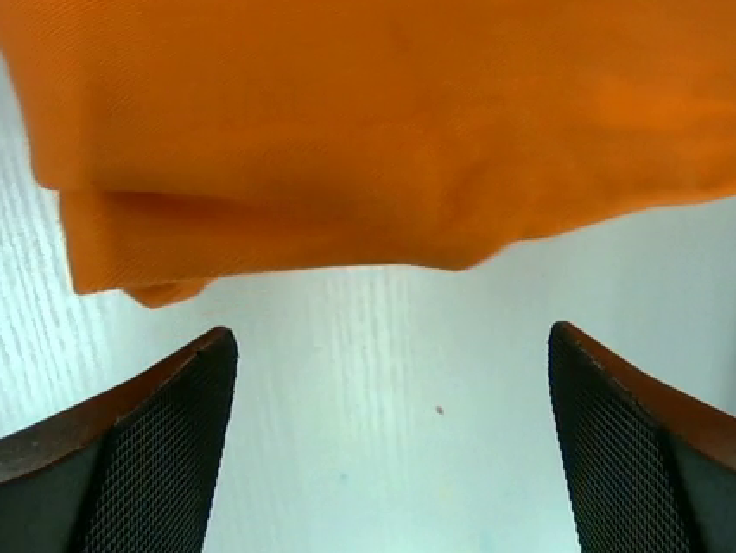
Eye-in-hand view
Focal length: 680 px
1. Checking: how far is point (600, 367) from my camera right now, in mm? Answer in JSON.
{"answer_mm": 113}
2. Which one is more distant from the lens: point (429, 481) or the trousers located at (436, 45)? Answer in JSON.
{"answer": "point (429, 481)"}
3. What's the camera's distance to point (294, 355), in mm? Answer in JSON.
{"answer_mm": 265}
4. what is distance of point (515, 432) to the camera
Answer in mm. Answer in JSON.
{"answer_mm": 301}
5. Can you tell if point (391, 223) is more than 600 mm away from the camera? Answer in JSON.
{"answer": false}
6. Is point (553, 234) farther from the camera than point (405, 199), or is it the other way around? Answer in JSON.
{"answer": "point (553, 234)"}
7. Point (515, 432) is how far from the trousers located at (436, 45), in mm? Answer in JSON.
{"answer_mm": 172}
